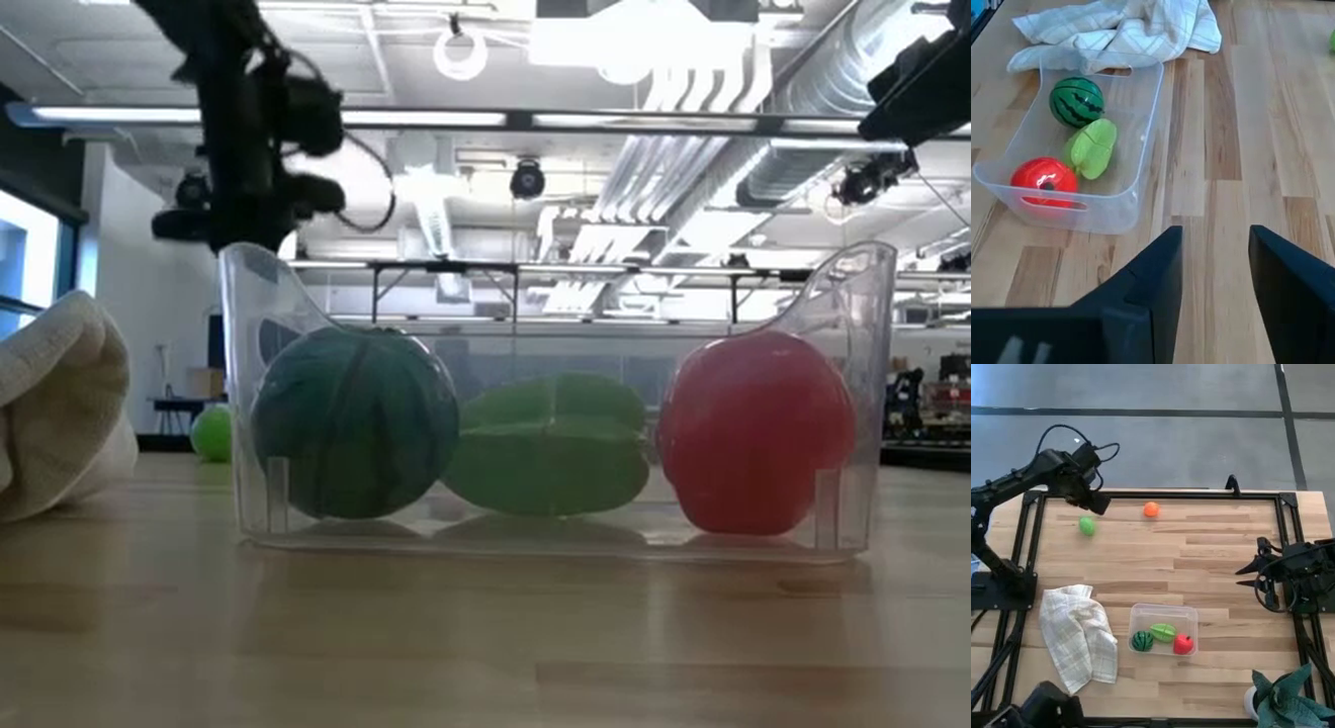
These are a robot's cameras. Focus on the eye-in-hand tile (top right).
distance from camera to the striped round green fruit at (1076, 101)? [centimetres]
37.3
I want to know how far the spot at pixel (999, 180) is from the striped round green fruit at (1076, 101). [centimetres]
12.1
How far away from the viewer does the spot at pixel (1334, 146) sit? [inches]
15.4
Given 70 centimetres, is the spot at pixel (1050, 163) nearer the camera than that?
yes
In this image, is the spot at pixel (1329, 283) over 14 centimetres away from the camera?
no
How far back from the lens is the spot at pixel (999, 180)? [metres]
0.378
